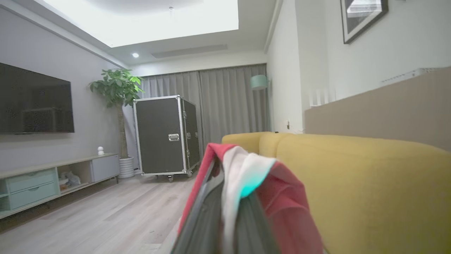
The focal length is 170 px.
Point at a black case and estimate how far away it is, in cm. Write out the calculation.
Position in the image: (165, 114)
Edge pixels: (163, 97), (171, 176)
Span in the image = √((171 − 163)² + (176 − 97)²) = 79 px
True span ≈ 116.3 cm
Depth = focal length × true span ÷ span in the image = 170 × 116.3 ÷ 79 = 250.3 cm
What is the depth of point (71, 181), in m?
2.157
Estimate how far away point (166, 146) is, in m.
2.562
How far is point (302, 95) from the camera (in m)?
1.638
